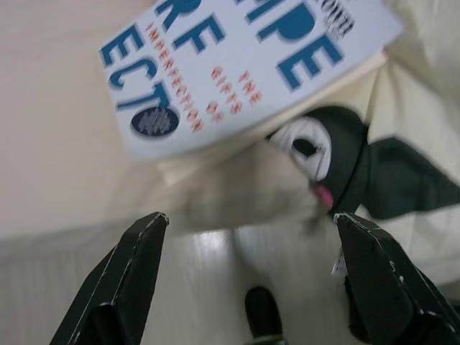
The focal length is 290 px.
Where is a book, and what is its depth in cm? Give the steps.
Position in the image: (202, 71)
Endpoints: (111, 94), (399, 22)
Size in the image = sqrt((399 - 111)**2 + (94 - 22)**2) = 297 px
Physical size ~ 18.2 cm
Depth = focal length * physical size / size in the image = 290 * 18.2 / 297 = 17.8 cm
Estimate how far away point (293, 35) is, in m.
0.18
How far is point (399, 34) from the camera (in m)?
0.18
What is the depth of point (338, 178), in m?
0.20
